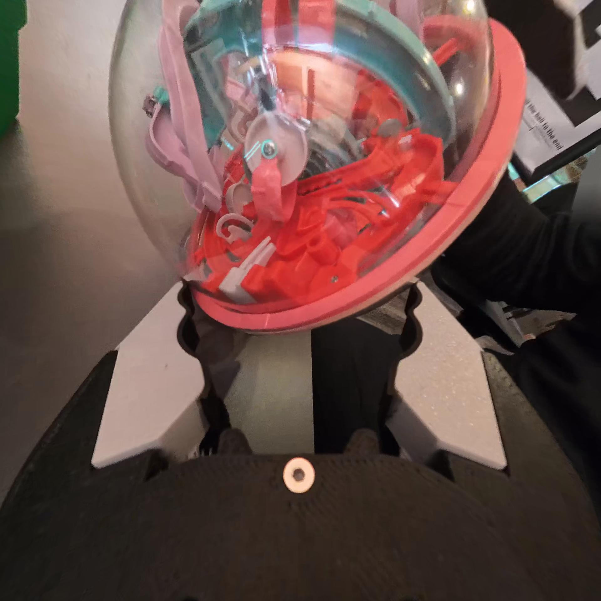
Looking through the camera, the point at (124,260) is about 6.0 in away.
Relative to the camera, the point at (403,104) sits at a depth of 3.2 in.
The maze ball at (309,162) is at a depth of 3.4 in.
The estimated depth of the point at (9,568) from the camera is 1.6 in.
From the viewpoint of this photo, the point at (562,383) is 8.7 in away.
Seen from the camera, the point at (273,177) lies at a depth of 3.3 in.
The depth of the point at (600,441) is 7.3 in.
